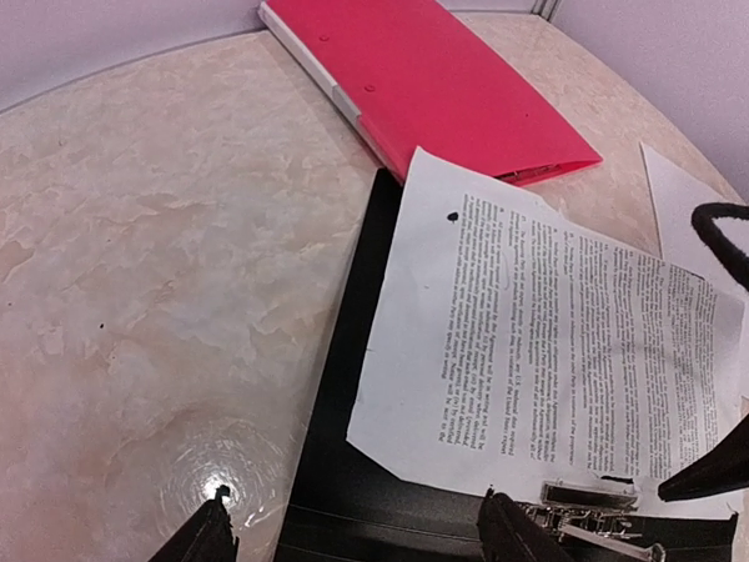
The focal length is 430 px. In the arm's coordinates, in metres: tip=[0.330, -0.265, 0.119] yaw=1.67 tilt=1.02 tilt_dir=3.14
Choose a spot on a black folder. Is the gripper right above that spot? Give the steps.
Black folder: pixel (367, 533)
Spot straight below the gripper: (335, 532)
Offset right in the image ≈ 0.014 m
Offset up in the image ≈ 0.000 m
Image right, in the arm's axes = (cos(yaw), sin(yaw)) = (cos(1.67), sin(1.67)) = (-0.099, 0.995)
Image up, in the arm's axes = (-sin(yaw), cos(yaw)) = (-0.995, -0.099)
Move = offset right × image right + offset up × image up = 0.014 × (-0.099, 0.995) + 0.000 × (-0.995, -0.099) = (-0.001, 0.014) m
Goal = tip + move = (0.330, -0.265) + (-0.001, 0.014) = (0.329, -0.251) m
Distance to move = √((-0.001)² + 0.014²) = 0.014 m
Lined up (within 0.02 m)? 0.014 < 0.02, so yes
